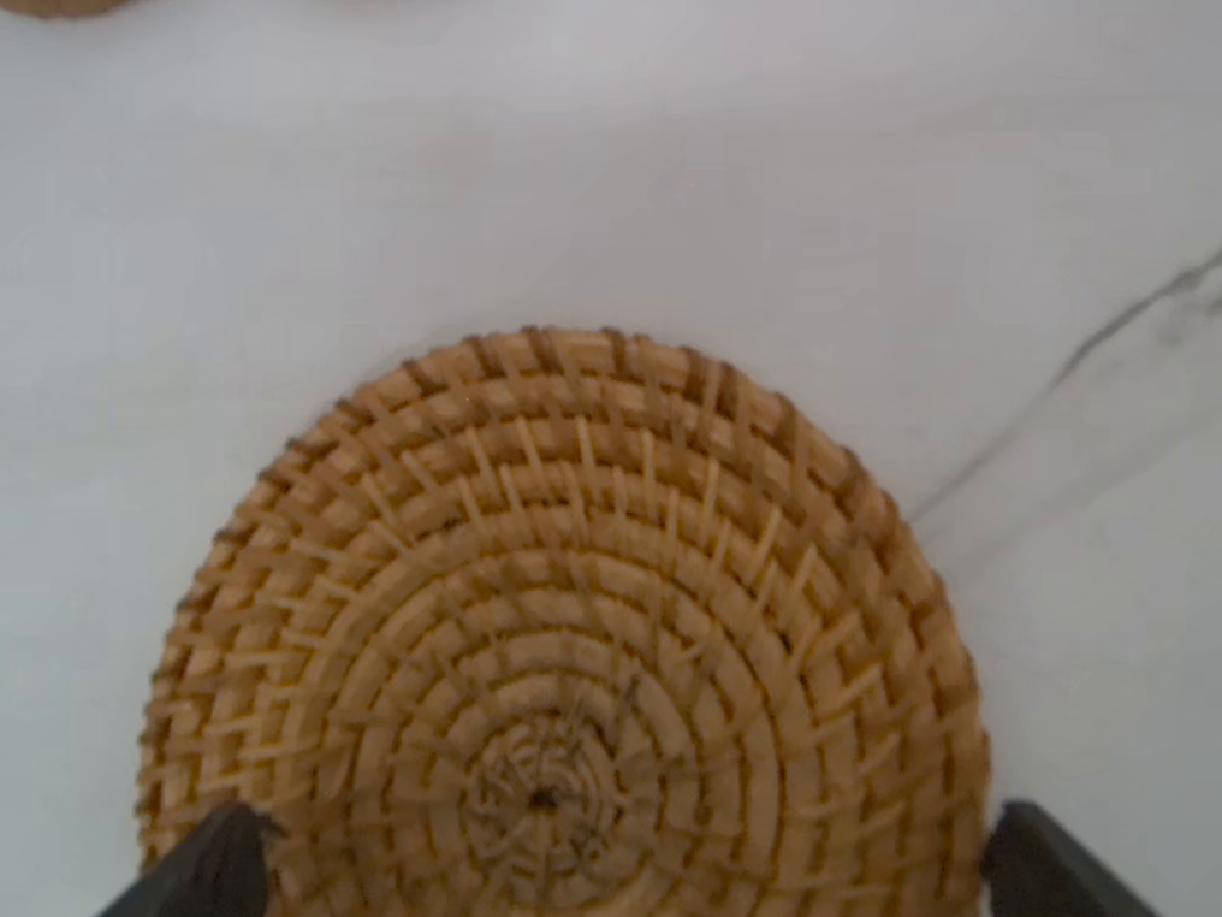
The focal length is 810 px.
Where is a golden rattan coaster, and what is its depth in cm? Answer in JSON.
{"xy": [568, 707], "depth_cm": 9.6}
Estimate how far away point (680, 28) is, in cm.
10.5
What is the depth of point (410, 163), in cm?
10.6
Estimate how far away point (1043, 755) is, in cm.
10.3
